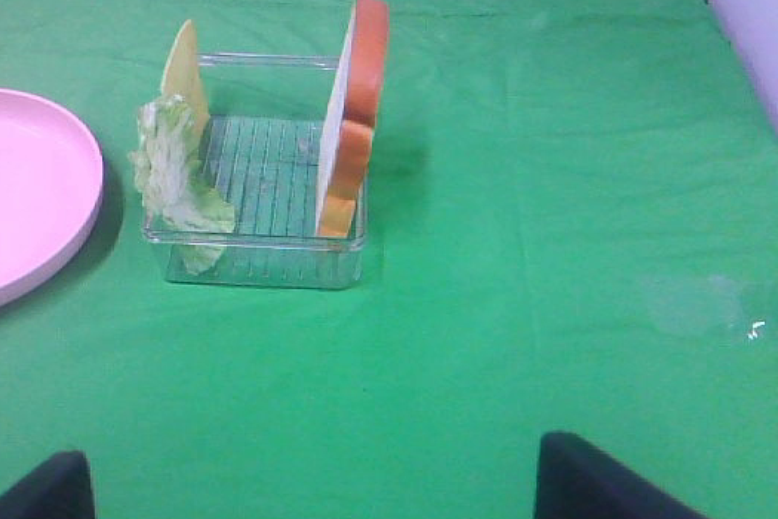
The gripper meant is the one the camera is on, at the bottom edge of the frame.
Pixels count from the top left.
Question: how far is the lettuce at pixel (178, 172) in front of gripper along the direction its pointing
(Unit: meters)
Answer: About 0.378 meters.

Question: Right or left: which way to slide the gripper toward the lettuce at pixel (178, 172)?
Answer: left

